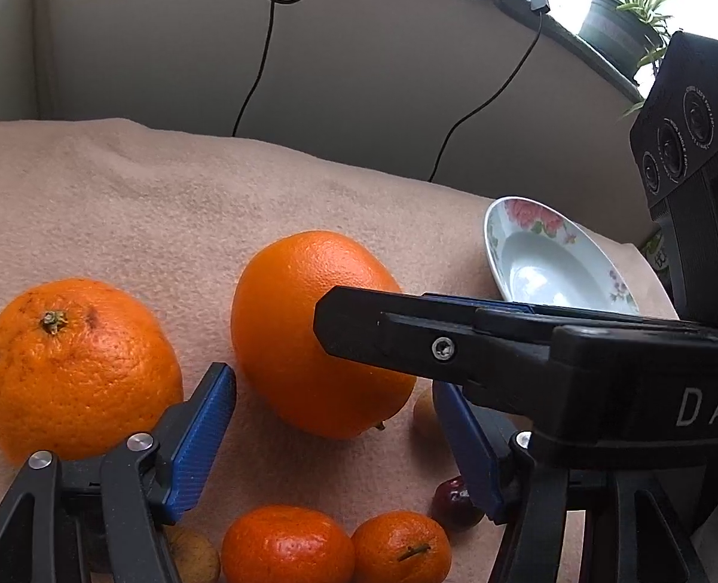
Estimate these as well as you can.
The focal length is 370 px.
Say how far the spot at 526,253 is from the spot at 389,184. Give it in mm. Tell me briefly.
approx 118 mm
Which sits closer to the camera, the spot at 115,325 or the spot at 526,253, in this frame? Answer in a sentence.
The spot at 115,325 is closest.
Camera distance of the spot at 421,297 (mm)? Answer in a sentence.
The camera is 85 mm from the spot at 421,297.
depth check: the spot at 389,184 vs the spot at 92,454, which is farther
Tell me briefly.
The spot at 389,184.
Report the depth value at the spot at 95,472. Give it in mm. Tell me briefly.
59 mm, roughly.
